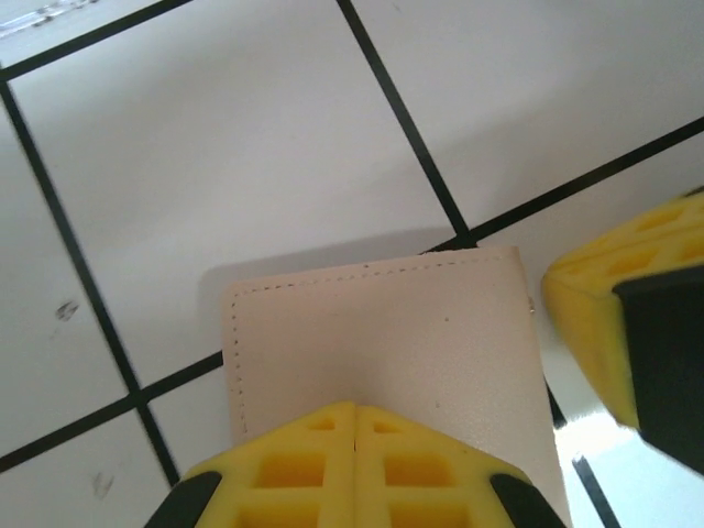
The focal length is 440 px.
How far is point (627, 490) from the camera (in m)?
0.12
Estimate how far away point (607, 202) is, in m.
0.12
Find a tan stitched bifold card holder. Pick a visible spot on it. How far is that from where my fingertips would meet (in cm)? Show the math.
Where the fingertips would meet: at (356, 425), depth ≈ 9.4 cm
Tan stitched bifold card holder: at (426, 338), depth ≈ 10.1 cm
Ahead = object depth - fingertip depth = 10.1 - 9.4 = 0.7 cm
Right of the fingertips ≈ 1.6 cm
Down from the fingertips ≈ -1.8 cm
Distance = √(ahead² + right² + down²) = √(0.7² + 1.6² + (-1.8)²) = 2.5 cm
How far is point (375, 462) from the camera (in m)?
0.07
